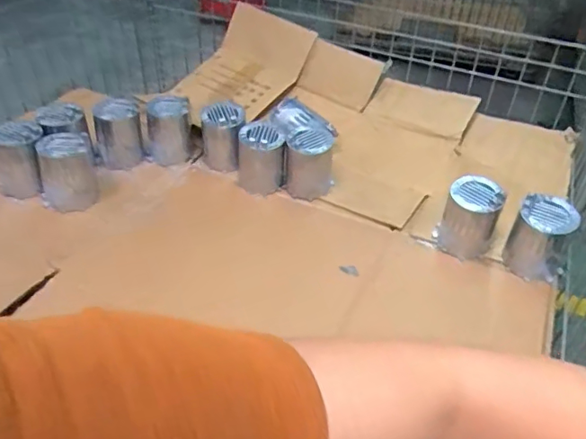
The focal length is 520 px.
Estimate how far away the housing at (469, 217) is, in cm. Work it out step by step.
Edge pixels: (485, 176), (455, 257)
Physical size ≈ 14.9 cm
Size in the image = √((485 - 455)² + (257 - 176)²) = 86 px
Depth = focal length × physical size / size in the image = 520 × 14.9 / 86 = 90.1 cm
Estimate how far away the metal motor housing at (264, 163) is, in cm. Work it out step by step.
Edge pixels: (262, 121), (261, 195)
Physical size ≈ 15.0 cm
Size in the image = √((262 - 261)² + (195 - 121)²) = 74 px
Depth = focal length × physical size / size in the image = 520 × 15.0 / 74 = 105.4 cm
